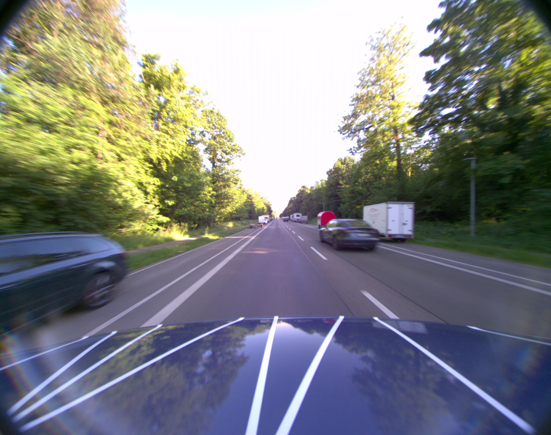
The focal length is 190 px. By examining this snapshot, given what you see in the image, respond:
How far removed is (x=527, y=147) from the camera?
14565 millimetres

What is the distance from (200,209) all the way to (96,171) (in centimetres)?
1776

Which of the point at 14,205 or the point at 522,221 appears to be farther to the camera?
the point at 522,221

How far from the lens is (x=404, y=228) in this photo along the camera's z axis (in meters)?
11.1

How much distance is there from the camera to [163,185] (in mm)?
19068

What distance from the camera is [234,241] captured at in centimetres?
1429

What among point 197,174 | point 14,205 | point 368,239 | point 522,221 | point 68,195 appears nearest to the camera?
point 368,239

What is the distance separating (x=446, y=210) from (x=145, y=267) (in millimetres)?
24034

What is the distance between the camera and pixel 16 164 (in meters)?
7.04

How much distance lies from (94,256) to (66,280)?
781mm

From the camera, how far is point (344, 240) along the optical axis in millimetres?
7604

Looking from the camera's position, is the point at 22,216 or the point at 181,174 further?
the point at 181,174

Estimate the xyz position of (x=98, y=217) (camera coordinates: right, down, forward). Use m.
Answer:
(-8.59, -0.12, 9.32)

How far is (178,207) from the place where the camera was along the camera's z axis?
1995 centimetres

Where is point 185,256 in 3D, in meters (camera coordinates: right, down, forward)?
(-4.35, 1.75, 9.27)

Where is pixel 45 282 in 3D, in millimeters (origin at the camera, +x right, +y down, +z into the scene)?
(-3314, 898, 2777)

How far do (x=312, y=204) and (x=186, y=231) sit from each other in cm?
5847

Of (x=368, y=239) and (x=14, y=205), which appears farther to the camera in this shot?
(x=14, y=205)

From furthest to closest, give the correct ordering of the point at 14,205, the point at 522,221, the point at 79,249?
the point at 522,221, the point at 14,205, the point at 79,249

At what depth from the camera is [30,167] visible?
24.6ft

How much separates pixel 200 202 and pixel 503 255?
28.2 m

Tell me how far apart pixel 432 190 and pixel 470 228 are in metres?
6.75

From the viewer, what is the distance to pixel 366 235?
21.0ft
